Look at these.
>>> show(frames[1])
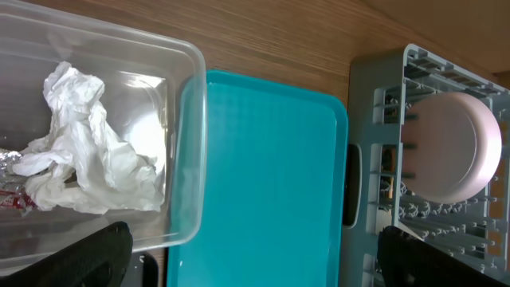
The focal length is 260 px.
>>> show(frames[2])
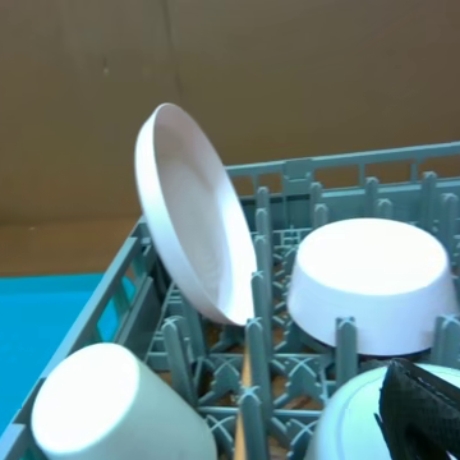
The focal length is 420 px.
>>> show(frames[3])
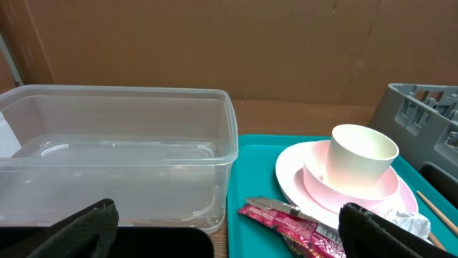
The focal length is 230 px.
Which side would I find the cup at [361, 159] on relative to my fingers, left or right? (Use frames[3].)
Right

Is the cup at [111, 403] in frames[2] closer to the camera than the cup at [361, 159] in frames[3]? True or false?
True

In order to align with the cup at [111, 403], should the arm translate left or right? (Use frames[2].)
Left

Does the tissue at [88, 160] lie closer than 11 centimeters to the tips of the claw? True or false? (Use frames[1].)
False

